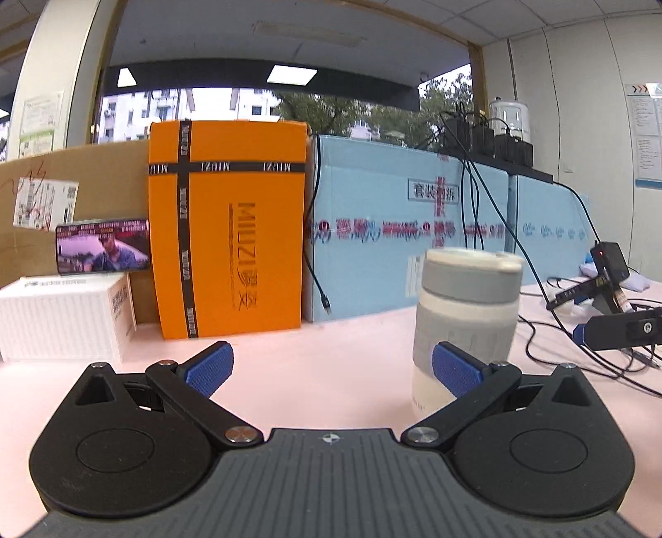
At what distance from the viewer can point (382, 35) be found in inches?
97.35

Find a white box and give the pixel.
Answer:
(62, 319)

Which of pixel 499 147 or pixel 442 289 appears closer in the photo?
pixel 442 289

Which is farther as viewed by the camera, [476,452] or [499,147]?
[499,147]

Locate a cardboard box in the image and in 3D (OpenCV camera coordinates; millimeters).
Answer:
(83, 195), at (-364, -111, 336)

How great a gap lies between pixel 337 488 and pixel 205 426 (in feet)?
0.116

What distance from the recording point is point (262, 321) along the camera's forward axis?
42.7 cm

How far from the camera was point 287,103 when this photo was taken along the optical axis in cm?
352.5

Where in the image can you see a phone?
[104, 244]

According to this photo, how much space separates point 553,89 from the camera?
1773 mm

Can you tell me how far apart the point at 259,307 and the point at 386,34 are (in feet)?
10.658

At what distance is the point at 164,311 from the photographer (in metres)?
0.368

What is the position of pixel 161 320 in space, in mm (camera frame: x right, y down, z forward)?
(-228, 67, 369)

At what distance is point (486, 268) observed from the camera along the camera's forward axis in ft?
0.598

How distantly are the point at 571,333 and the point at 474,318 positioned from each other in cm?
34.7

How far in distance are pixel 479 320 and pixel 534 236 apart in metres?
0.675

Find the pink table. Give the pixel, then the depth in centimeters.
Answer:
(323,352), 38.5 centimeters

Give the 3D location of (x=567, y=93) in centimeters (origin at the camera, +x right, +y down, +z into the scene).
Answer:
(193.2, -145.4, 166.3)

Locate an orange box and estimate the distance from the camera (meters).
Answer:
[232,248], 0.382 meters

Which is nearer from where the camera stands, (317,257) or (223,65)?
(317,257)

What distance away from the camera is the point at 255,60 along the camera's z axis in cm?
308.7

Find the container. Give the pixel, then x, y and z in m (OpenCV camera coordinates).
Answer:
(468, 315), at (0.090, 0.029, 0.190)

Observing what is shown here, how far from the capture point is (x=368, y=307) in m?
0.511
